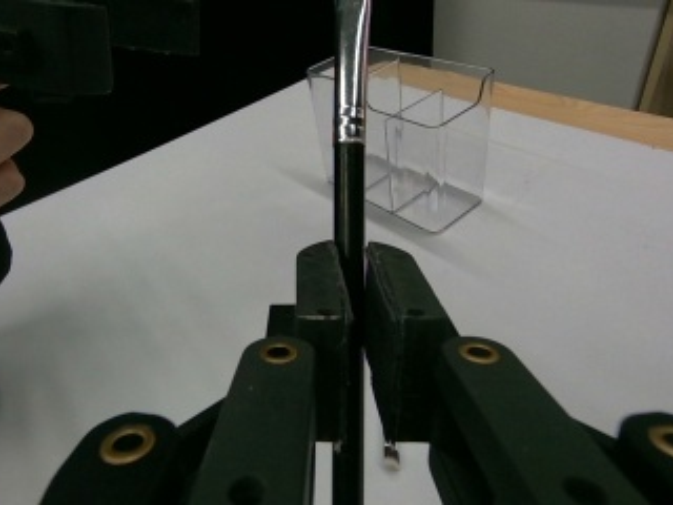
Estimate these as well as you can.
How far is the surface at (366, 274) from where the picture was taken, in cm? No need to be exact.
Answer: 9 cm
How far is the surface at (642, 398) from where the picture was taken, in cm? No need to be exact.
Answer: 23 cm
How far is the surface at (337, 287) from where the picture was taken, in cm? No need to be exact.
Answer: 8 cm
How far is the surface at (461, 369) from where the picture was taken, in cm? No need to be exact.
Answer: 7 cm
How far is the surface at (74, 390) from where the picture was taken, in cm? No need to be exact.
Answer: 27 cm
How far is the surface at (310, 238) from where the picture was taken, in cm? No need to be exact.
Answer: 36 cm
